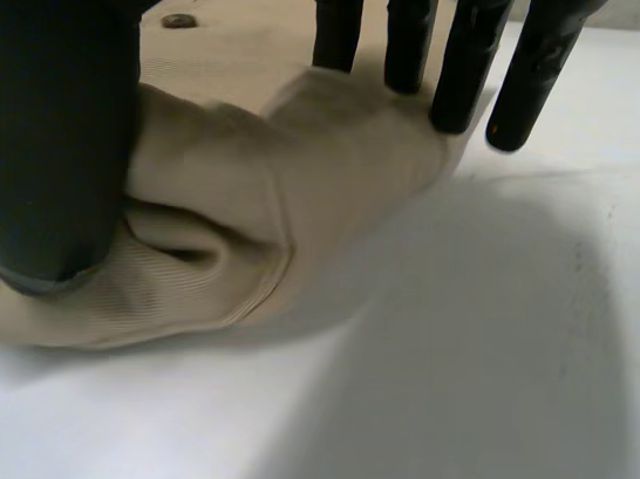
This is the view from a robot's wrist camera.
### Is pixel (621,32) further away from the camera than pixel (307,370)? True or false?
True

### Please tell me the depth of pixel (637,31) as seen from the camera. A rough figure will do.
About 518 millimetres

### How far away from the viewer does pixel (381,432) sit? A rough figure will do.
About 191 millimetres

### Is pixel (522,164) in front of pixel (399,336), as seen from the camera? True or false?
False

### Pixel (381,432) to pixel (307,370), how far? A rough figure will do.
About 42 millimetres

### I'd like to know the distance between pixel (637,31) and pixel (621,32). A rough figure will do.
About 22 millimetres

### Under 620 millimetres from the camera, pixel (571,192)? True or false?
True

